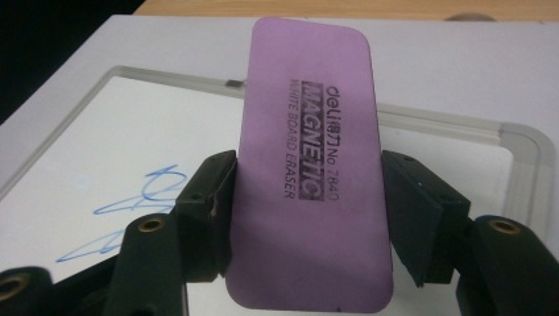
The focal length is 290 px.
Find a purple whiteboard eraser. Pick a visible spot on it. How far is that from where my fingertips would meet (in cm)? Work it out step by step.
Where the fingertips would meet: at (301, 174), depth ≈ 11.2 cm
Purple whiteboard eraser: at (311, 265), depth ≈ 8.3 cm
Ahead = object depth − fingertip depth = 8.3 − 11.2 = -2.9 cm
Right of the fingertips ≈ 0.1 cm
Down from the fingertips ≈ 2.5 cm
Total distance = √(ahead² + right² + down²) = √((-2.9)² + 0.1² + 2.5²) = 3.8 cm
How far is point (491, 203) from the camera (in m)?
0.153
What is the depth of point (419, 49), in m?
0.236
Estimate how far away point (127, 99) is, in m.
0.326
